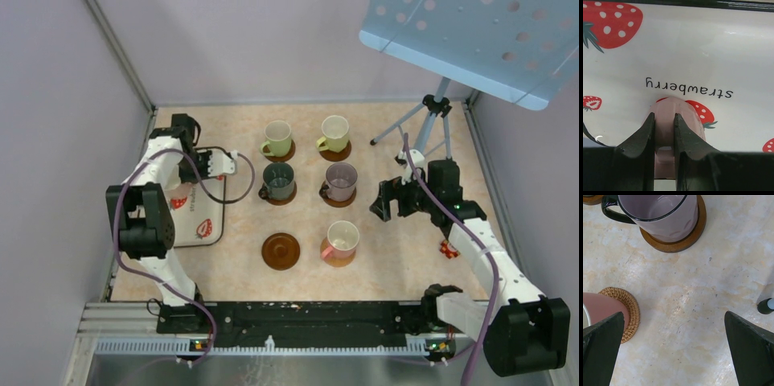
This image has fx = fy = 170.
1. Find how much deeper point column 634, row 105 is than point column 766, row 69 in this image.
Around 7.0 centimetres deeper.
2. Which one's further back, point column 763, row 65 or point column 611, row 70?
Point column 611, row 70 is the farther one.
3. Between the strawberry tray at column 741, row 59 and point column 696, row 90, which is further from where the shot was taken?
Point column 696, row 90 lies farther out.
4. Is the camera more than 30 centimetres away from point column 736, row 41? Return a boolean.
False
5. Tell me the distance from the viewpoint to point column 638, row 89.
Depth: 22.8 centimetres.
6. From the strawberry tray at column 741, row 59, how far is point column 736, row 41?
It's about 2.1 centimetres.
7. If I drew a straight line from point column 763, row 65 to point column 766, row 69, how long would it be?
0.6 centimetres or so.
